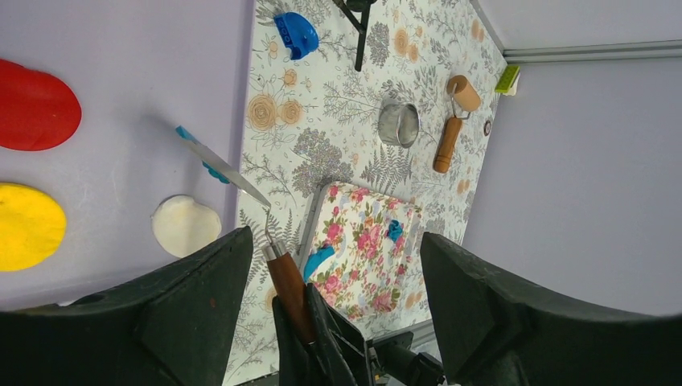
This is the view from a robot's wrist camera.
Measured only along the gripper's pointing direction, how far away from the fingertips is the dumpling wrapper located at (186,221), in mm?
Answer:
~113 mm.
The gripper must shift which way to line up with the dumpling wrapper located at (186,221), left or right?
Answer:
Left.
